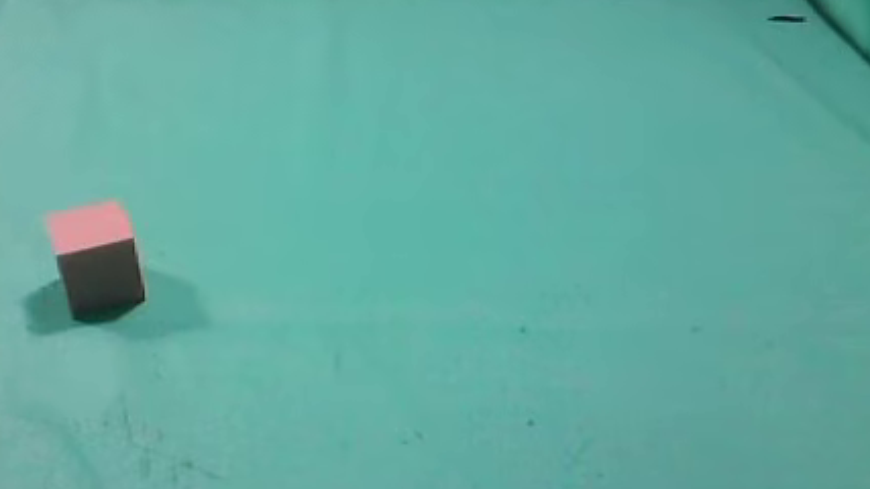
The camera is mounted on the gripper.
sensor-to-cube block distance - 388mm
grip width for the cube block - 29mm
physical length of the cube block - 43mm
